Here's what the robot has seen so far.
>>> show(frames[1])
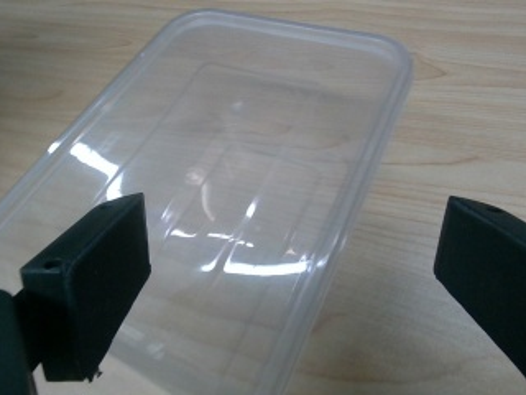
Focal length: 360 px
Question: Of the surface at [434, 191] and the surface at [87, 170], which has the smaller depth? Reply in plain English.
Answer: The surface at [434, 191] is nearer the lens.

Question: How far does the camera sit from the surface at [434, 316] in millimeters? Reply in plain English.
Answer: Its depth is about 148 millimetres.

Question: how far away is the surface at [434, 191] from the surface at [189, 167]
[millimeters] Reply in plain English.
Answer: Best guess: 131 millimetres.

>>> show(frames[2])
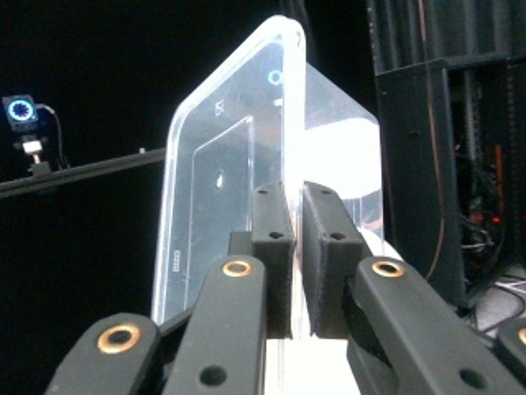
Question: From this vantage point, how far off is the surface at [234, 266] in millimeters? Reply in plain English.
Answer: The camera is 74 millimetres from the surface at [234, 266].

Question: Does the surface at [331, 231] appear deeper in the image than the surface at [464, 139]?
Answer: No

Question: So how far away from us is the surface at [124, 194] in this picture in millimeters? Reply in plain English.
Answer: It's 1168 millimetres away.

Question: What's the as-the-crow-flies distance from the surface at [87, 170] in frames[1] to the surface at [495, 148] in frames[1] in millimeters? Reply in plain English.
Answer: Around 230 millimetres, point to point.

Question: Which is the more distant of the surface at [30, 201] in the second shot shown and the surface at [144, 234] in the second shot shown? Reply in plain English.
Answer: It's the surface at [144, 234] in the second shot shown.

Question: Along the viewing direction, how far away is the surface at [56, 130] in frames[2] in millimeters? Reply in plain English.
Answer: Depth: 1051 millimetres.

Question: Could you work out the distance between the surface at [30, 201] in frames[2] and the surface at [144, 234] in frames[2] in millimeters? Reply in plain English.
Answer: I get 352 millimetres.

